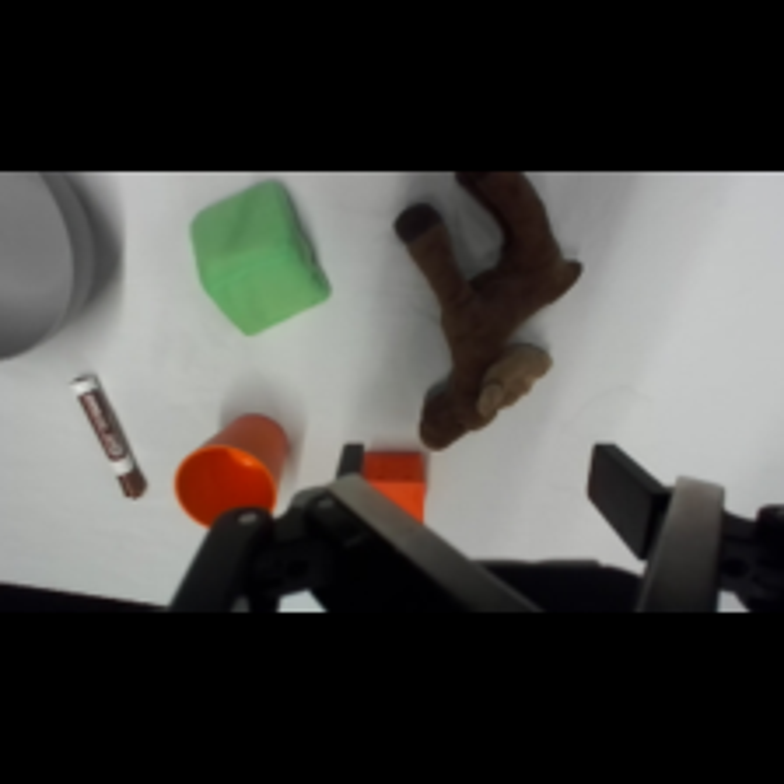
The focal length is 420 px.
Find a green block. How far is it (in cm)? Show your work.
Location: (260, 257)
Edges: (205, 282), (307, 235)
Size in pixels = sqrt((307 - 205)^2 + (282 - 235)^2) = 112 px
Physical size ≈ 8.1 cm
Distance from the camera = focal length * physical size / size in pixels = 420 * 8.1 / 112 = 30.4 cm
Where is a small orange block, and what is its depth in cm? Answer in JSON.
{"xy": [397, 477], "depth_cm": 36.6}
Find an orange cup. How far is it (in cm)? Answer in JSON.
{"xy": [232, 470], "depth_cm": 38.3}
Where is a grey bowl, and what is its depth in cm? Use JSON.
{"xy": [43, 264], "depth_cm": 33.8}
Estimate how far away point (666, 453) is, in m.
0.41
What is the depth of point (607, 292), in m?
0.36
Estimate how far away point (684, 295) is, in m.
0.36
